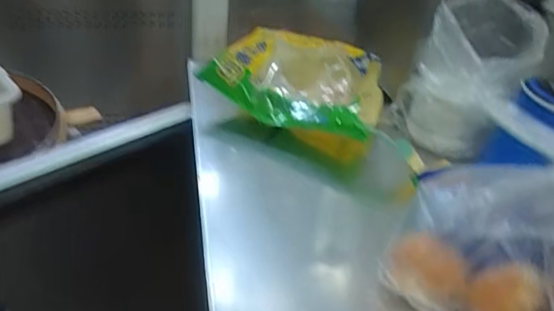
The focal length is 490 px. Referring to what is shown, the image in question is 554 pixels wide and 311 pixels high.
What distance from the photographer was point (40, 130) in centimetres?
89.3

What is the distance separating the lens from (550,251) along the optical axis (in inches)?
12.88

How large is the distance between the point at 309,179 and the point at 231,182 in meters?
0.110

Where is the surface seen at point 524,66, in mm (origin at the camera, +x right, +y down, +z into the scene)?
(258, -93, 544)

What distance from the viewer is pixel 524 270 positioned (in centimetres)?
35.3

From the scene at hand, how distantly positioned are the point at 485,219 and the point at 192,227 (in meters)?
0.501

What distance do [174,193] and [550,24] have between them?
0.516 metres

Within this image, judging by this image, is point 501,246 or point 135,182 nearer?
point 501,246

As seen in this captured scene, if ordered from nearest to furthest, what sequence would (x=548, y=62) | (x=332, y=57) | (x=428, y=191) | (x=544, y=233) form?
1. (x=544, y=233)
2. (x=428, y=191)
3. (x=548, y=62)
4. (x=332, y=57)

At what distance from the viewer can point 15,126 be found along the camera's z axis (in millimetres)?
859

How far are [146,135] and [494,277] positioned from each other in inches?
20.92

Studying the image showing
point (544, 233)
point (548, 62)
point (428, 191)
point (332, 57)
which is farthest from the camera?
point (332, 57)

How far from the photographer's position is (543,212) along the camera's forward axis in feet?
1.112

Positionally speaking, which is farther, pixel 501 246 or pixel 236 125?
pixel 236 125

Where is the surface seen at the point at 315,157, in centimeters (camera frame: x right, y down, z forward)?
(4.9, 0.3, 65.2)

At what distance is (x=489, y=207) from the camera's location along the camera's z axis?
351 millimetres

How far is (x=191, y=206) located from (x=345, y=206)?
229mm

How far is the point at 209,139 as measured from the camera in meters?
0.628

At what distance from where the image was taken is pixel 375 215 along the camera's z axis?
72.2cm

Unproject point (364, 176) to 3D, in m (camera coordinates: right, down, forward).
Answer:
(0.115, 0.028, 0.670)

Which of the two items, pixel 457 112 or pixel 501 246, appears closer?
pixel 501 246

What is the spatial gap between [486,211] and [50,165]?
55.3cm

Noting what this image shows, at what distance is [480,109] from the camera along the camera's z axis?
1.901 ft
